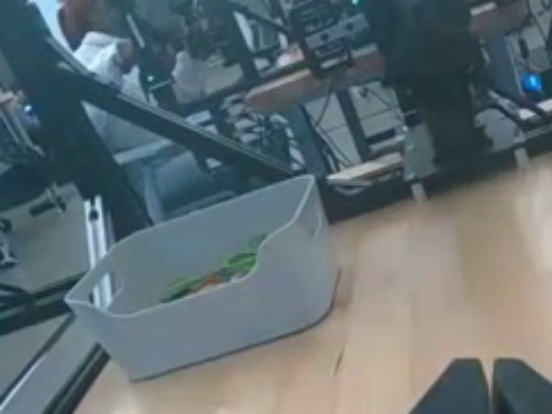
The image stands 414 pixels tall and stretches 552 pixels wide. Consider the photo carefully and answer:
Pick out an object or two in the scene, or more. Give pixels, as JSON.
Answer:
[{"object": "bin", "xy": [204, 292]}]

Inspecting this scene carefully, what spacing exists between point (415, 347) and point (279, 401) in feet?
0.309

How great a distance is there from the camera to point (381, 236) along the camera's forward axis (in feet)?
2.238

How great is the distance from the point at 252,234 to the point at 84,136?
218 mm

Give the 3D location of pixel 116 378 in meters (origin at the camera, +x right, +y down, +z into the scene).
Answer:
(-0.128, 0.142, 0.633)

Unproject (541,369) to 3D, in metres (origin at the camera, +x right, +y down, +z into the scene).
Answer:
(0.145, 0.089, 0.383)

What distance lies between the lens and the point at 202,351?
577 mm

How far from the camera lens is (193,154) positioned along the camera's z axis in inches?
31.82

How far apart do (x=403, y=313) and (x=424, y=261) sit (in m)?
0.084

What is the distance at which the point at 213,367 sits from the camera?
0.568 meters

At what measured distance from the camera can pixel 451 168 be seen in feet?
2.348

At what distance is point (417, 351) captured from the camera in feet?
1.508

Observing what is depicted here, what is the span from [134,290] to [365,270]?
0.676ft

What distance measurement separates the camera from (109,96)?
0.766 metres

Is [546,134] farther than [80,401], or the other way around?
[546,134]

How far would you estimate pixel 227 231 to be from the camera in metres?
0.681

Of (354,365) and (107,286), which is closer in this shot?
(354,365)

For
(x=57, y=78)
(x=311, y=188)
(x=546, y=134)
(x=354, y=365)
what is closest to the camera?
(x=354, y=365)
